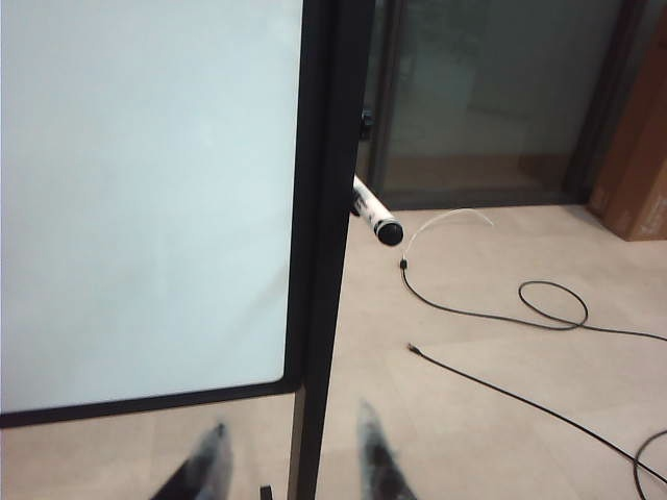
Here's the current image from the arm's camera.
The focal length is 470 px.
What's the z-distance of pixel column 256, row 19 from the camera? The distance between the lens and pixel column 256, row 19 is 0.8 ft.
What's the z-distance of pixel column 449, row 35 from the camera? The distance between the lens and pixel column 449, row 35 is 6.1 ft.
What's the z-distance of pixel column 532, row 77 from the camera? The distance between the lens and pixel column 532, row 77 is 6.7 ft.
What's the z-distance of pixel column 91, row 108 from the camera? The distance between the lens and pixel column 91, row 108 is 0.8 ft.
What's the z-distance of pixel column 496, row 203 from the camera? The distance between the lens and pixel column 496, row 203 is 7.8 ft.
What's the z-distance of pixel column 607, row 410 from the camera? The distance between the lens and pixel column 607, row 410 is 4.2 ft.
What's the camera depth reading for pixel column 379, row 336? Seen from the camera, pixel column 379, row 336 lies at a depth of 4.8 ft.
